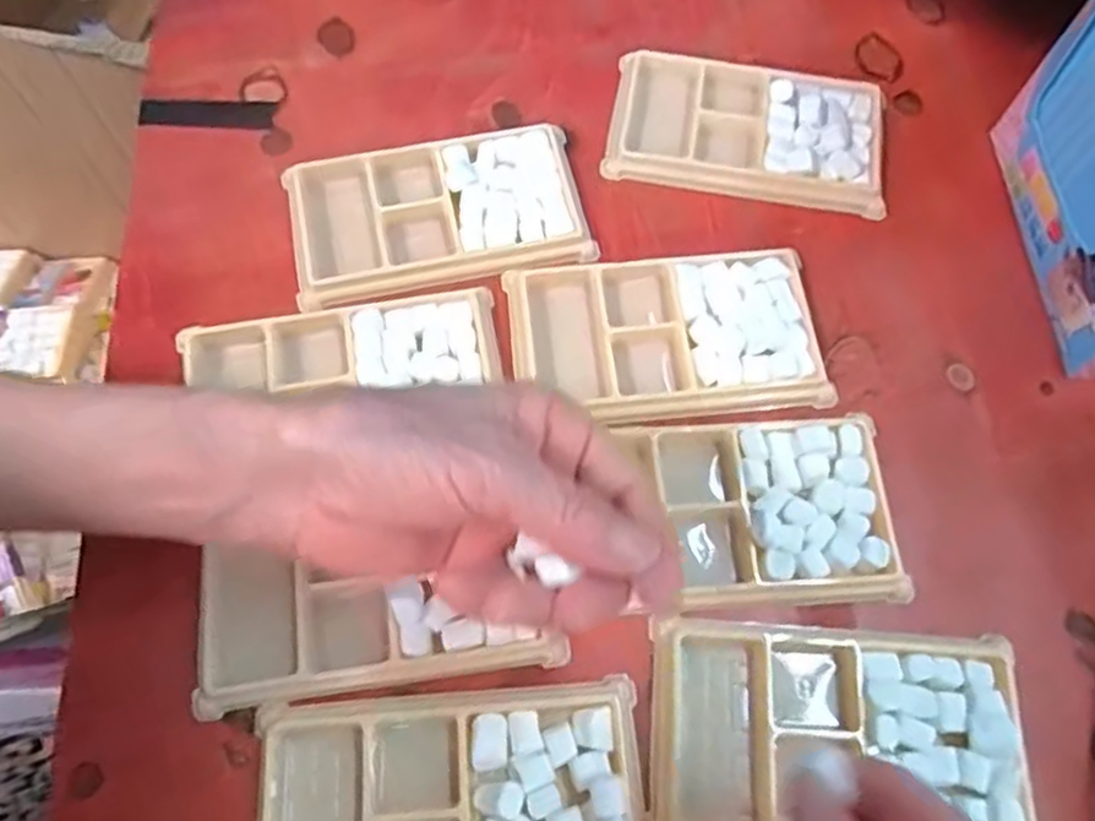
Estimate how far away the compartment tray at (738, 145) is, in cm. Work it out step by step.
Opposite edges: (611, 113), (882, 154)
Actual size: about 13.6 cm
Size in the image = sqrt((882 - 611)^2 + (154 - 113)^2) = 274 px
Focal length: about 810 px
Distance = focal length * actual size / size in the image = 810 * 13.6 / 274 = 40.2 cm
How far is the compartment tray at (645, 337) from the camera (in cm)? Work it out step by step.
Opposite edges: (512, 352), (815, 328)
Actual size: about 13.5 cm
Size in the image = sqrt((815 - 512)^2 + (352 - 328)^2) = 304 px
Distance = focal length * actual size / size in the image = 810 * 13.5 / 304 = 36.0 cm
